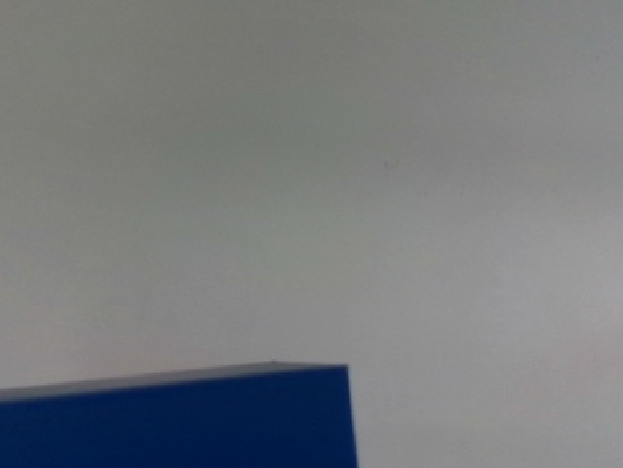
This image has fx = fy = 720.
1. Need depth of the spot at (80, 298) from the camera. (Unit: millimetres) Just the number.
223
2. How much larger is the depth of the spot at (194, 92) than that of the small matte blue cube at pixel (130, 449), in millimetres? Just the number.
110
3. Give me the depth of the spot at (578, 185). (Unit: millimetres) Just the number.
231
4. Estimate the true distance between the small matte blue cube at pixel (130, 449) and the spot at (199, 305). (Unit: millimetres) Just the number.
108
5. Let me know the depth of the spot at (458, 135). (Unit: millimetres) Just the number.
230
